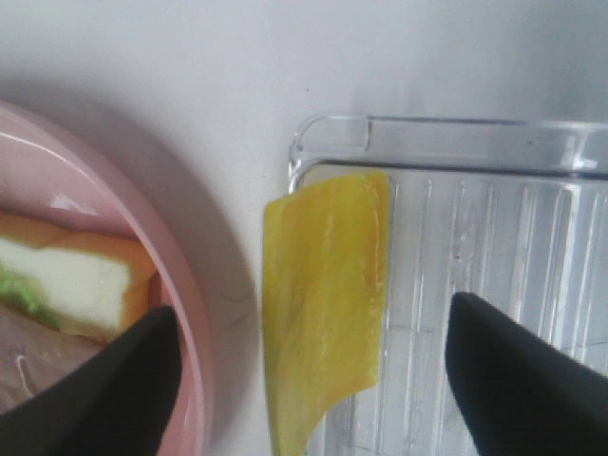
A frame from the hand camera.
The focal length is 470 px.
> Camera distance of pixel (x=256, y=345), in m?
approximately 0.186 m
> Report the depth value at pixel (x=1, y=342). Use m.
approximately 0.173 m
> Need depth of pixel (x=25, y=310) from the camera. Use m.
approximately 0.175 m
